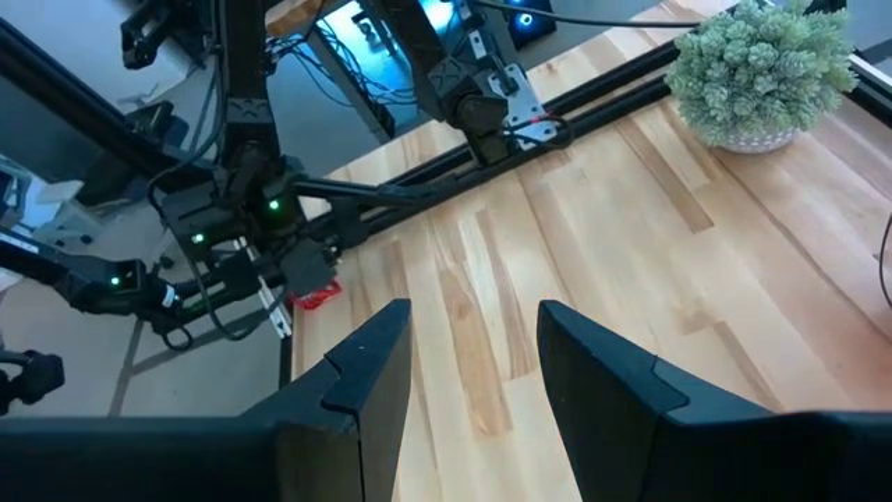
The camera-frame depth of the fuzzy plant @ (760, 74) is 405 millimeters.
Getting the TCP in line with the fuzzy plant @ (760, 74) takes 274 millimeters to the right and 60 millimeters up.
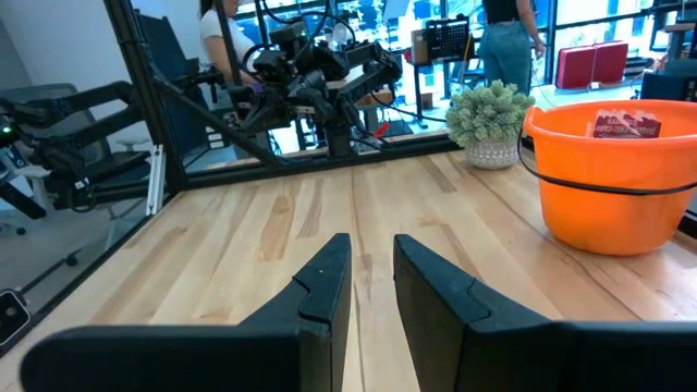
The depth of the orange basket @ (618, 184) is 306 millimeters.
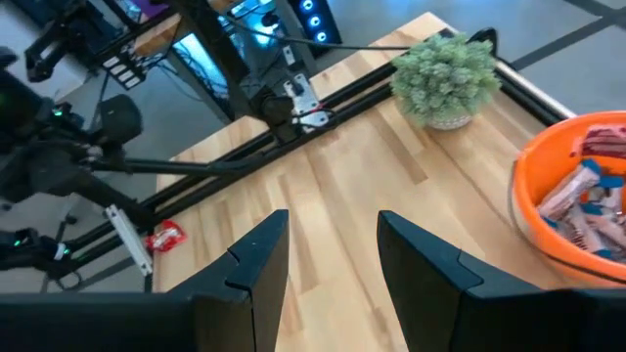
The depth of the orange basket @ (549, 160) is 348 millimeters.
